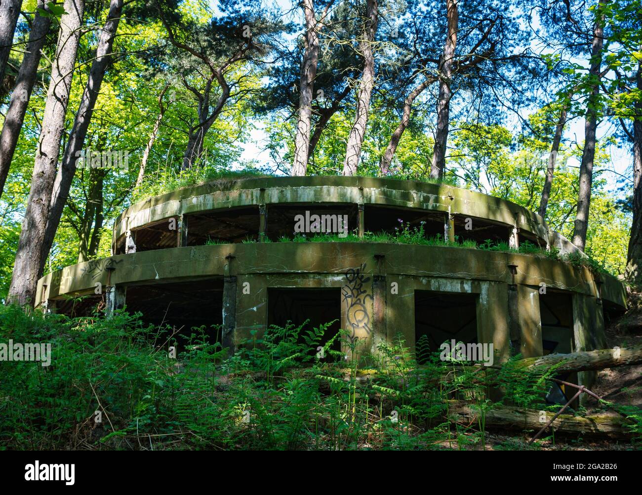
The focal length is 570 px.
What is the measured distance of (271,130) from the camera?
1436 inches

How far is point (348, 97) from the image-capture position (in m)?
28.7

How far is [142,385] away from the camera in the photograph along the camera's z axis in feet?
25.2

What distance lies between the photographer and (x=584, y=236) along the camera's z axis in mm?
21312

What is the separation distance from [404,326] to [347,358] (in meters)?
1.56

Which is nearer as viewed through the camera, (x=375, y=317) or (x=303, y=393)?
(x=303, y=393)

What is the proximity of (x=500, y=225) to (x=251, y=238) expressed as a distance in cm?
784

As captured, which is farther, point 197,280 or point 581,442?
point 197,280

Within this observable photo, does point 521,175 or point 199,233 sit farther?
point 521,175

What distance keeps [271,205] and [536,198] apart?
2493 centimetres

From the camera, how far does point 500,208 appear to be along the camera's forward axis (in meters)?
17.0

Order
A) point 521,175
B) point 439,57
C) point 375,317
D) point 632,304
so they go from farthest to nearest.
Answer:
point 521,175 → point 439,57 → point 632,304 → point 375,317

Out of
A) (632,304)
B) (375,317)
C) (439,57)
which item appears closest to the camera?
(375,317)

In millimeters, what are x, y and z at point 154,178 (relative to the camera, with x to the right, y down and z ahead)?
(-6463, -2679, 22203)

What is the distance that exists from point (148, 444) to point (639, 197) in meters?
19.5

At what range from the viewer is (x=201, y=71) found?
27656mm

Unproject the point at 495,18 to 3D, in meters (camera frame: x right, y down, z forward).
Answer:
(7.57, -9.98, 24.83)

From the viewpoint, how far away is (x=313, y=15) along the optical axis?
71.9ft

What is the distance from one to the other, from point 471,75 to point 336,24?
6.42 meters

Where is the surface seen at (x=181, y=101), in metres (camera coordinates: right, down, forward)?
(-7.61, -7.99, 31.14)

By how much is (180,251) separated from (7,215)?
2037cm

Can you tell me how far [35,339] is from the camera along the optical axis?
29.4 feet

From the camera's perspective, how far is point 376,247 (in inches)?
508
